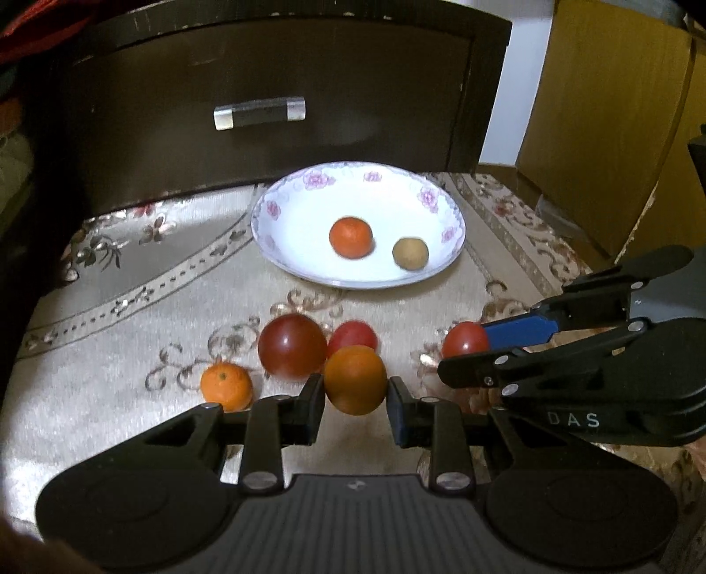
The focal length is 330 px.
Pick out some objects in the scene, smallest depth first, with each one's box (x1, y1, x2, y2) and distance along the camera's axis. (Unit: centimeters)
1. dark red ball: [258, 313, 327, 381]; 17.9 cm
2. dark wooden drawer: [62, 19, 469, 210]; 24.2 cm
3. white floral plate: [251, 162, 466, 289]; 29.0 cm

